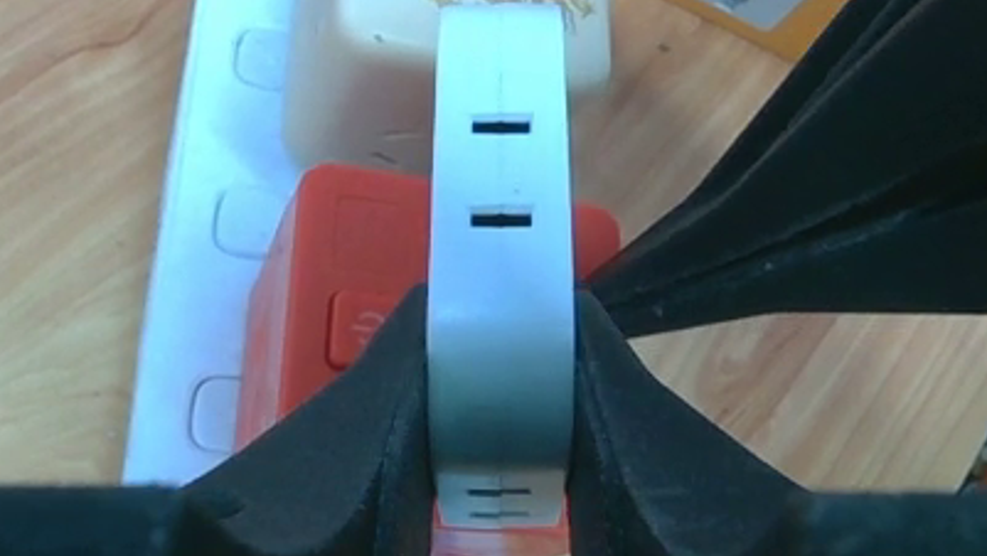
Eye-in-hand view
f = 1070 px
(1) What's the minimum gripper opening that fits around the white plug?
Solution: 1.6 cm.
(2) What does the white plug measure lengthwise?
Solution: 6.3 cm.
